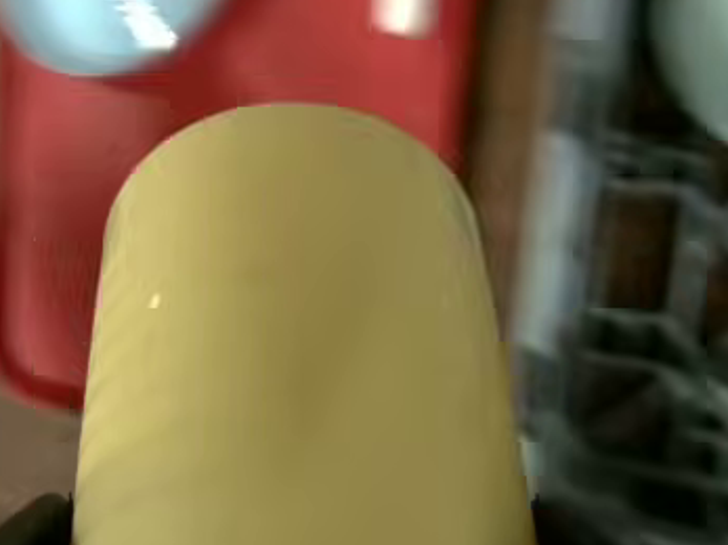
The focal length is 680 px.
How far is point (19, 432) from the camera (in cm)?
45.5
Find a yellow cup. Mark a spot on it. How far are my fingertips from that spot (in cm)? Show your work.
Where the fingertips would meet: pixel (296, 530), depth ≈ 9.5 cm
Yellow cup: pixel (294, 388), depth ≈ 7.8 cm
Forward = object depth - fingertip depth = 7.8 - 9.5 = -1.7 cm
Right of the fingertips ≈ 0.0 cm
Down from the fingertips ≈ -2.2 cm
Distance = √(forward² + right² + down²) = √((-1.7)² + 0.0² + (-2.2)²) = 2.8 cm
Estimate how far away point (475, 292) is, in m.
0.099
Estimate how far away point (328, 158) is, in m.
0.096
